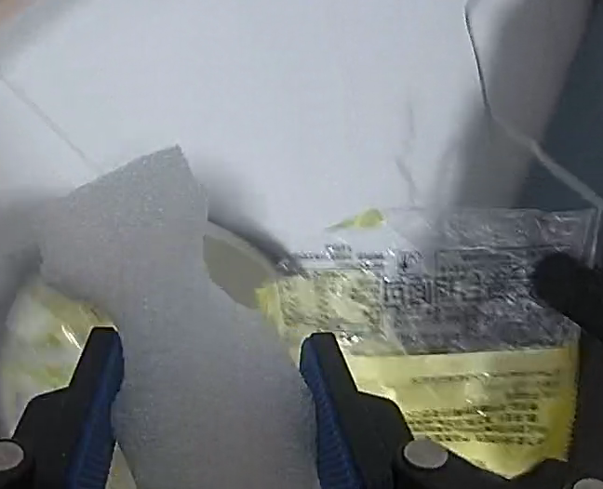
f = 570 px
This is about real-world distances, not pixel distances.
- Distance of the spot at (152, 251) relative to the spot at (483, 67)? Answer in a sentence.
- The straight-line distance between the spot at (483, 67) and the spot at (152, 251) is 800 millimetres.
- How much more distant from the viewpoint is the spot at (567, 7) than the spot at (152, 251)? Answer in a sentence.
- The depth of the spot at (567, 7) exceeds that of the spot at (152, 251) by 899 millimetres.
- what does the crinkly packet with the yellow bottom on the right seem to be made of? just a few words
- thin, partly clear plastic
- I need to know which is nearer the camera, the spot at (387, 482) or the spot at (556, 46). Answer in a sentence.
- Looking at the spot at (387, 482) and the spot at (556, 46), what sits nearer the lens is the spot at (387, 482).
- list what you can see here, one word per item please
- foam, wrapper, gripper
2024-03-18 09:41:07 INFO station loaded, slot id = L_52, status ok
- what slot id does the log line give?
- the slot id in the log is L_52.
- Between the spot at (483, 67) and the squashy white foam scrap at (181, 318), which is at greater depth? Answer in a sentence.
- Ranking the spot at (483, 67) and the squashy white foam scrap at (181, 318) by depth, the farther comes out as the spot at (483, 67).
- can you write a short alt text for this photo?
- a gripper with black and blue fingers reaches around a pale piece of foam beside a crumpled plastic wrapper.
